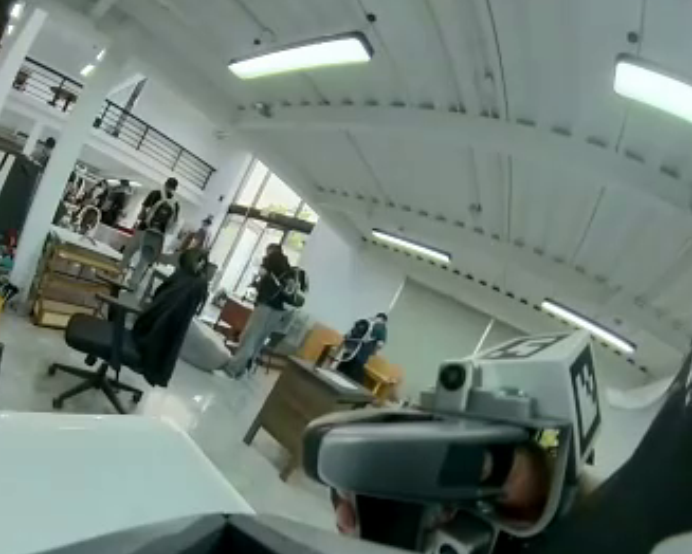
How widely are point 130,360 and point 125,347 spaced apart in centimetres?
8.1

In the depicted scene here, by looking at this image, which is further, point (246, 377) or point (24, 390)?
point (246, 377)

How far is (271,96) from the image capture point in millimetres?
3010

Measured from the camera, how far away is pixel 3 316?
1459 millimetres

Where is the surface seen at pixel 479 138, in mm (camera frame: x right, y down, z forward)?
(896, -909, 2194)

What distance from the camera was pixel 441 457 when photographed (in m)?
0.12

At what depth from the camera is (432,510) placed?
5.94 inches

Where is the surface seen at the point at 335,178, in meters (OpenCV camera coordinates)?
(-0.101, -1.266, 4.306)

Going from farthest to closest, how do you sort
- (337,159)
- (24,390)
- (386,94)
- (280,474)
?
(337,159) > (386,94) > (280,474) > (24,390)

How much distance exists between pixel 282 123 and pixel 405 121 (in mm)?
1209

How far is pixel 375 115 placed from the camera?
258.9 cm

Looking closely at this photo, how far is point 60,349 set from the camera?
62.13 inches

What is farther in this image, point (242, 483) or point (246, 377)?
point (246, 377)

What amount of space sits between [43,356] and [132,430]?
1.57 m

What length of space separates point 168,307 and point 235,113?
2.77m

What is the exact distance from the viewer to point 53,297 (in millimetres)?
1847

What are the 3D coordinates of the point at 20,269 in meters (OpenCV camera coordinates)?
(-2.664, -0.246, 1.822)

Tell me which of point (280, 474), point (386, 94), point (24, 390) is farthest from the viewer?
point (386, 94)

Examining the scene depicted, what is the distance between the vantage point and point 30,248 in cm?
188.3

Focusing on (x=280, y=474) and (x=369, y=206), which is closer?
(x=280, y=474)

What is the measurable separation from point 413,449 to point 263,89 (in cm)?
345.8

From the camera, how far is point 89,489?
414mm

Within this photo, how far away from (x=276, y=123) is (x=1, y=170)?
2.61m
